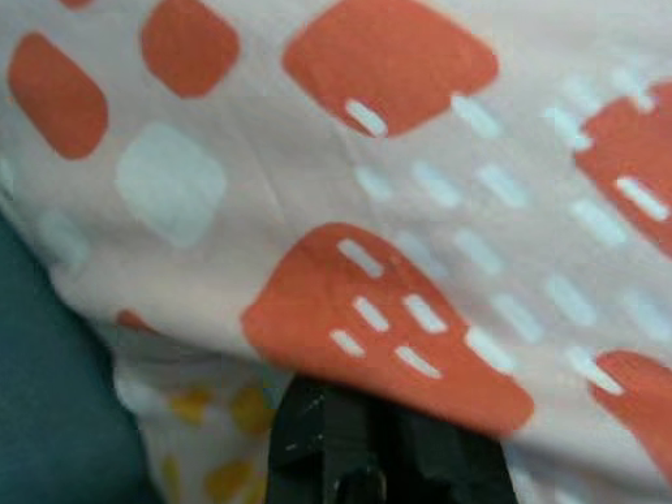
<question>camera to point x=495, y=182 distance pls
I need it in cm. A rough figure will do. Don't use digits.</question>
<answer>seven centimetres</answer>
<question>In this picture, how far from the camera is point x=318, y=313 in cm? A rough figure will do. Don't use digits.</question>
<answer>eight centimetres</answer>
<question>How much distance separates the camera from point x=594, y=169 in cm? A rough figure will do. Don't use digits.</question>
<answer>seven centimetres</answer>
<question>Tell me the distance between the camera and point x=227, y=318. I need it in cm. A rough figure will do. Don't use digits.</question>
<answer>eight centimetres</answer>
<question>Please tell me the depth of point x=384, y=39 as seen from the camera. I need it in cm. A rough figure will do. Don't use digits.</question>
<answer>seven centimetres</answer>
<question>need distance point x=340, y=108 to point x=321, y=43
I need it in cm. A rough figure will do. Don't use digits.</question>
<answer>one centimetre</answer>
